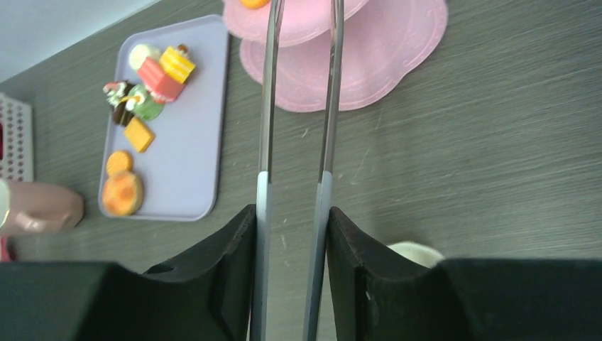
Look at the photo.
Query: Taking the point where the gripper's fingers meet when closed as the origin, give the x, y, z location of the round orange cake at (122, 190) in centimeters along the camera axes, x right, y down, z forward.
Result: [-24.7, 0.4, 28.7]
